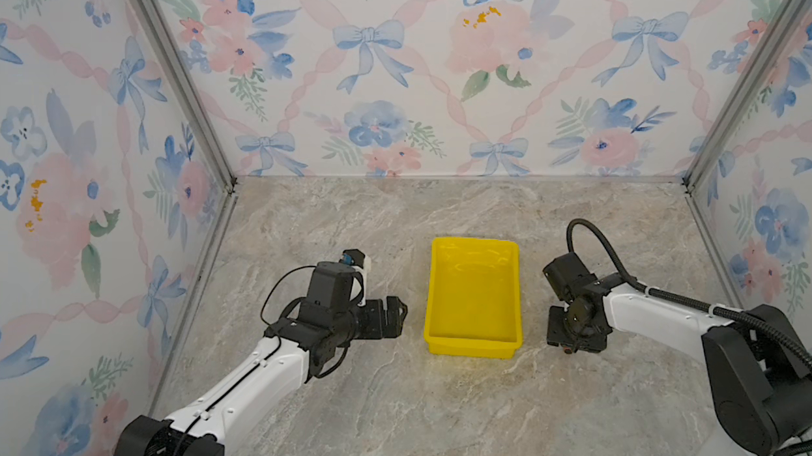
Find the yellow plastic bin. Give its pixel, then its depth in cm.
(473, 312), 99.4 cm
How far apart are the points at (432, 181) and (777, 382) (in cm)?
85.7
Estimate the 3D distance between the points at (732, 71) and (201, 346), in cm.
121.9
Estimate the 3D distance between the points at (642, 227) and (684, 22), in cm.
43.8
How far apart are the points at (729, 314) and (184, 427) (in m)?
0.56
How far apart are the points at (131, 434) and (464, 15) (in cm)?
84.8
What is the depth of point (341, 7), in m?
0.93
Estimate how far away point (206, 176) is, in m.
1.18
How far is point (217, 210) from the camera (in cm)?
122.5
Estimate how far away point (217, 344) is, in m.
0.95
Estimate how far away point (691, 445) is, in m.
0.83
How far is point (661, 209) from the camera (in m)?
1.16
